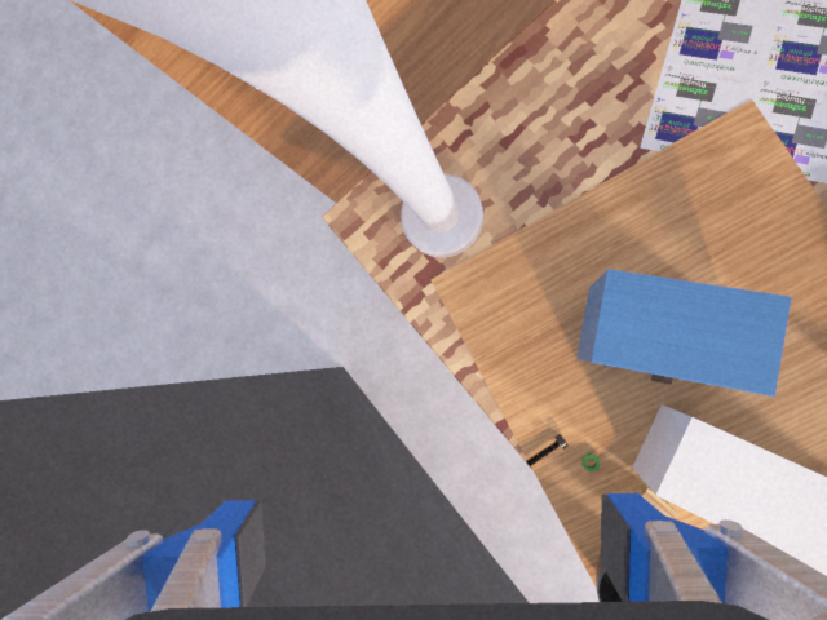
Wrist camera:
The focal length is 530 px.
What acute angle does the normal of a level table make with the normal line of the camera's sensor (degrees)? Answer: 13 degrees
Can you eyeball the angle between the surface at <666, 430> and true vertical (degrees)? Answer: 0 degrees
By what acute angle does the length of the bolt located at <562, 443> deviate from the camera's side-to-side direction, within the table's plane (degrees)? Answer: 35 degrees
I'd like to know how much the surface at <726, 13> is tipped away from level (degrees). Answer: 0 degrees
